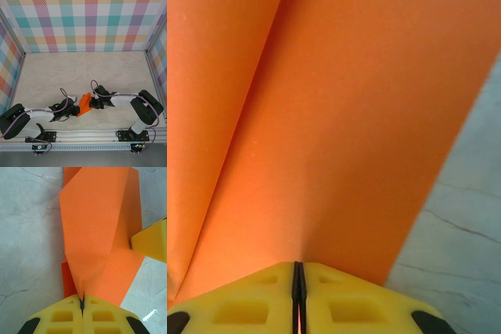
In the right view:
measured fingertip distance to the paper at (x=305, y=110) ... 5 centimetres.
